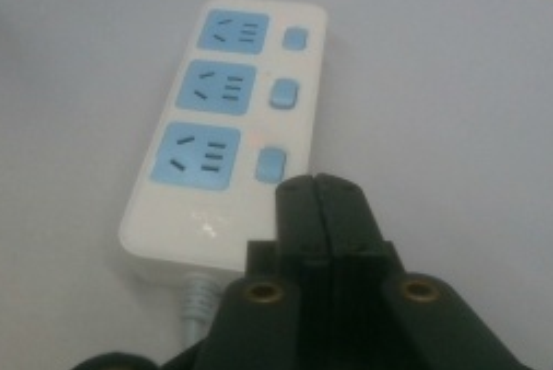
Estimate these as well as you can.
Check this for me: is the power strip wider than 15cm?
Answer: No.
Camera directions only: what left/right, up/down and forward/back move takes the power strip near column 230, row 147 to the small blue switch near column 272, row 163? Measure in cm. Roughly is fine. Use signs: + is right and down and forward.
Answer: (2, 1, 0)
